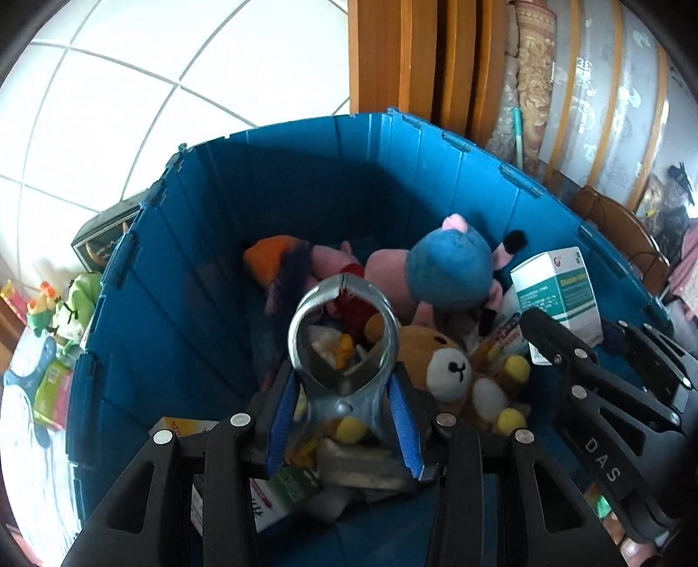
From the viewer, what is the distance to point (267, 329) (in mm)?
449

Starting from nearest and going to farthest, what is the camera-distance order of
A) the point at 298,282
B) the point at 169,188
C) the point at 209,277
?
the point at 169,188
the point at 209,277
the point at 298,282

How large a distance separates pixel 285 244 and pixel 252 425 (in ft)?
1.439

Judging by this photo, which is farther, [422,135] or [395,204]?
[395,204]

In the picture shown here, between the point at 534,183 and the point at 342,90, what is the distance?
0.625 meters

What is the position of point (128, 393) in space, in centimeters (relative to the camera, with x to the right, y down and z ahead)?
(-12.7, 5.6, 11.2)

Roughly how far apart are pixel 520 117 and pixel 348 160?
2.413 feet

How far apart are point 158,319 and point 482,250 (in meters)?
0.310

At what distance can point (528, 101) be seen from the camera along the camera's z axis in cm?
59.9

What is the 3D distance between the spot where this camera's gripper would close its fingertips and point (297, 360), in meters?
0.034

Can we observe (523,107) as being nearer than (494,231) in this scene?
No

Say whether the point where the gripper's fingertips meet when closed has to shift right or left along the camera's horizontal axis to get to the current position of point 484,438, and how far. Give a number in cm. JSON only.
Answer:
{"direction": "right", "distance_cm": 4.3}

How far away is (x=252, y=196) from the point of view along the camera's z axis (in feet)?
1.550

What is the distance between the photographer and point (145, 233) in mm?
184

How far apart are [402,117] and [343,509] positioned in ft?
1.851

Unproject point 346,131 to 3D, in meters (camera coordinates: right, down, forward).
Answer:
(0.003, -0.314, 0.437)

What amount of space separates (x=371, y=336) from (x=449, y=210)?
0.700 feet

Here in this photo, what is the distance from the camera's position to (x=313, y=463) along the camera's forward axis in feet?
0.695

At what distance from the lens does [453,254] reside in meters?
0.256

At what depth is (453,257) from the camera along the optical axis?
25.6cm

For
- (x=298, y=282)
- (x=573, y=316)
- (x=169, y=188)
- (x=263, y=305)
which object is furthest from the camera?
(x=263, y=305)

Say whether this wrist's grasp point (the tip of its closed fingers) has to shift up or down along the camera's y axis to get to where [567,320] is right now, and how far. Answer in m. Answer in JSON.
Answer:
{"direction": "up", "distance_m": 0.023}

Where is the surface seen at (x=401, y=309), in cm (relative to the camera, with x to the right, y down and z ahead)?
(7.0, 1.4, 32.9)

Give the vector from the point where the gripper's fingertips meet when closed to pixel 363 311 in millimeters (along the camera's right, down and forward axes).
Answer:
(27, -16, 252)

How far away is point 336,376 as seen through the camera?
115 mm

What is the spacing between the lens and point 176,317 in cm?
20.8
